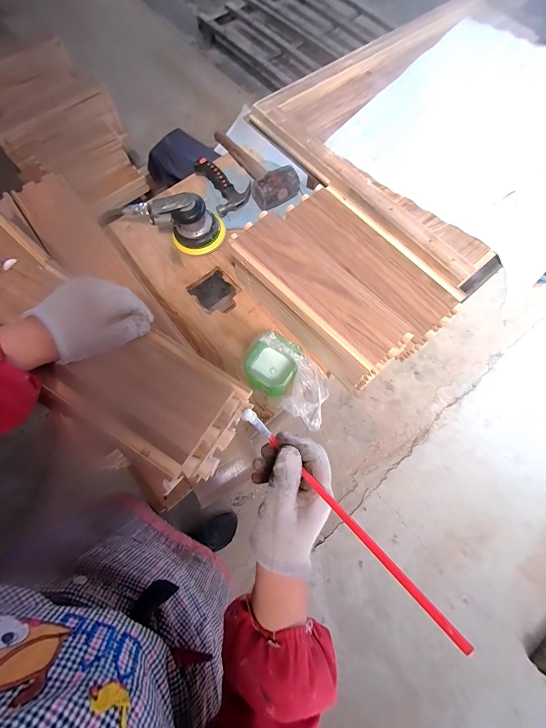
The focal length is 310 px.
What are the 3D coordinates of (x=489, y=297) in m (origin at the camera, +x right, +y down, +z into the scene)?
(1.036, -0.320, 1.479)

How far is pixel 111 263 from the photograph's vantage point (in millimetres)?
534

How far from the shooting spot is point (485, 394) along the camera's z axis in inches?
53.03

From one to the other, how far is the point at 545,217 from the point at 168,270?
0.866 metres

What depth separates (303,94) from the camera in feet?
2.496

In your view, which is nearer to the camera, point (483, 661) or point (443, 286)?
point (443, 286)

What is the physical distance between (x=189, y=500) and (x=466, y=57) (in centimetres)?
158.3

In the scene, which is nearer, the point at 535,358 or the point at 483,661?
the point at 483,661

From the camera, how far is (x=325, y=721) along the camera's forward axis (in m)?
1.111

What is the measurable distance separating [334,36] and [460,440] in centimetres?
249.6

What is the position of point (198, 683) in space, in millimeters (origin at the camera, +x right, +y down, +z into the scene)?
(-81, 347, 335)

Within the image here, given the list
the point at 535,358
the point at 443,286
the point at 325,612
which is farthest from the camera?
the point at 535,358

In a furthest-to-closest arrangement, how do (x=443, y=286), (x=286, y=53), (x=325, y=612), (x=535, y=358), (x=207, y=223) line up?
1. (x=286, y=53)
2. (x=535, y=358)
3. (x=325, y=612)
4. (x=207, y=223)
5. (x=443, y=286)

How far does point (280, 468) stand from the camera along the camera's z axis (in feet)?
0.927

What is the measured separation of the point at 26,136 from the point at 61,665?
1886mm

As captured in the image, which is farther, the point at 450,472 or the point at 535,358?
the point at 535,358

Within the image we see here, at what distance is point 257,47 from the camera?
190.0cm

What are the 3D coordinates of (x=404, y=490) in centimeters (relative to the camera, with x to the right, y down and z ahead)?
(51.9, 50.0, 122.3)

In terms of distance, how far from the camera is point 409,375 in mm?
1385

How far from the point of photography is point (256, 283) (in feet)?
2.107

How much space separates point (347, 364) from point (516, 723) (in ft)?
4.882

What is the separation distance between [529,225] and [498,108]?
0.967 ft

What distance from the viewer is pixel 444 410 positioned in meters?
1.341
